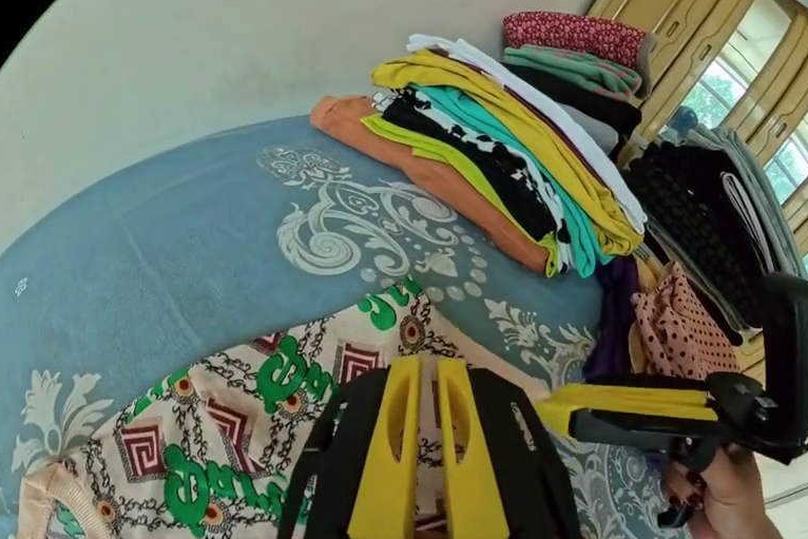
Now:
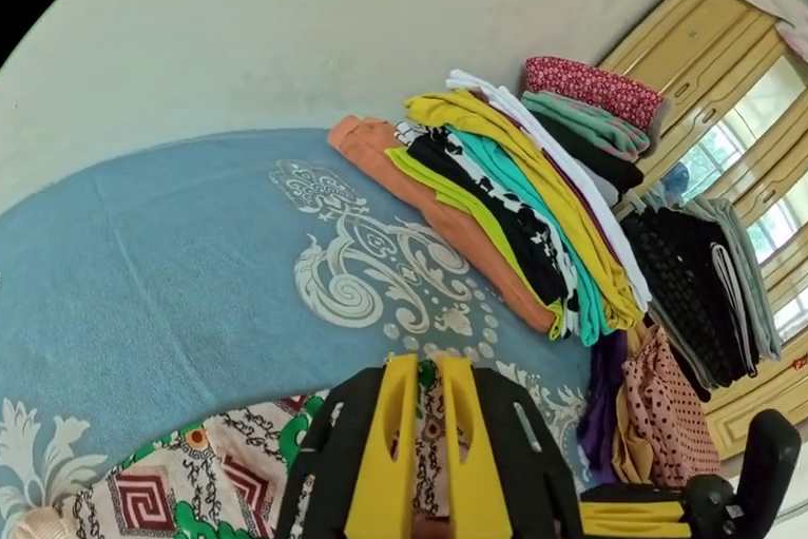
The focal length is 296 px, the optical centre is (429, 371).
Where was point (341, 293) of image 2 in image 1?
[320, 248]
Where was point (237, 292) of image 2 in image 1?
[226, 257]
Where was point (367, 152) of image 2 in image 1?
[346, 125]
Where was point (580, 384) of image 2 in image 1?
[587, 323]
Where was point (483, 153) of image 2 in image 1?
[449, 102]
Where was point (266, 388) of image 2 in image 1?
[247, 331]
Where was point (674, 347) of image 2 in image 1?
[696, 286]
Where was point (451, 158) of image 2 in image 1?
[422, 114]
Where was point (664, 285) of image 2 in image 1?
[678, 222]
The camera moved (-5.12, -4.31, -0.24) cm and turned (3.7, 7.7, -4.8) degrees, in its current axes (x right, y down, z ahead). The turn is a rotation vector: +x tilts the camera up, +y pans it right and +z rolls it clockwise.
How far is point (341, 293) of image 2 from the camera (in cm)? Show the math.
Match in image 1: (320, 248)
Lens distortion: too large to triangulate
Estimated depth ≈ 25.9 cm
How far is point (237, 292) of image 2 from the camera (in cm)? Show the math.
Match in image 1: (226, 257)
Lens distortion: too large to triangulate
Estimated depth ≈ 20.5 cm
